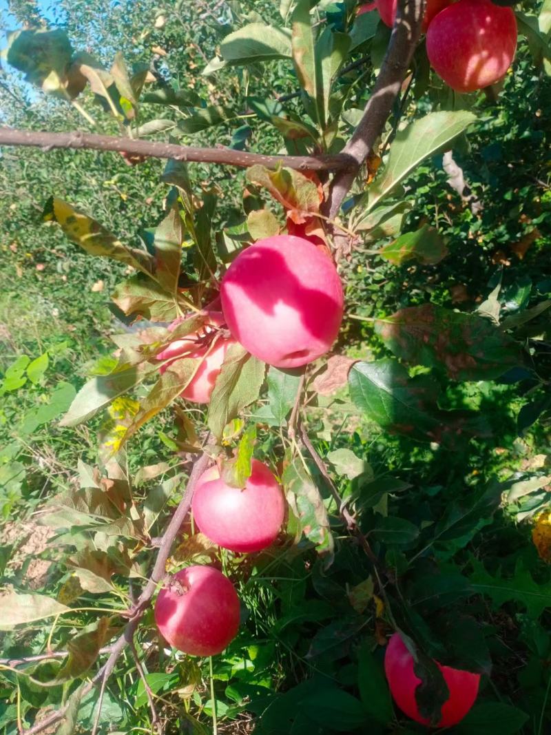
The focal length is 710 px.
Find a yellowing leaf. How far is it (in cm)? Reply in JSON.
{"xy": [94, 235], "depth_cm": 37.1}
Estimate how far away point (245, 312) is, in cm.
41.1
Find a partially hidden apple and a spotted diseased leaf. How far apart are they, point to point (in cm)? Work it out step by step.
Partially hidden apple: pixel (284, 302), depth ≈ 40.6 cm
Spotted diseased leaf: pixel (449, 342), depth ≈ 42.3 cm
Offset across the image ≈ 10.1 cm
Depth offset = 42.3 - 40.6 = 1.7 cm
Straight-line distance = √(offset across the image² + depth offset²) = √(10.1² + 1.7²) = 10.2 cm
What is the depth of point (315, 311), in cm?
41.0
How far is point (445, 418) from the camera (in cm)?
42.9
